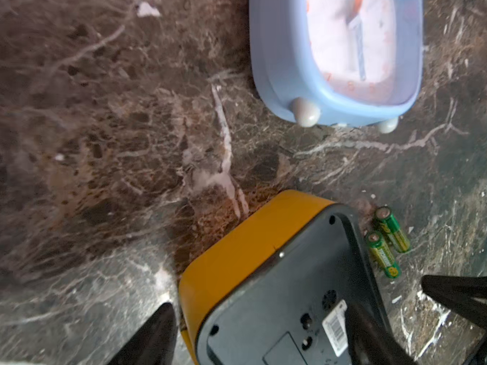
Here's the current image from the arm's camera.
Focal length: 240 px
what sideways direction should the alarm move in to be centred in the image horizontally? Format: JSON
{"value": "left"}

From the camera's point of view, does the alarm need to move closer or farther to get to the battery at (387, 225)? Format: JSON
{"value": "farther"}

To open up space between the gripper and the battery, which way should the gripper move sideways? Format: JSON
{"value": "left"}

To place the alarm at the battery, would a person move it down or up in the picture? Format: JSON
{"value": "down"}

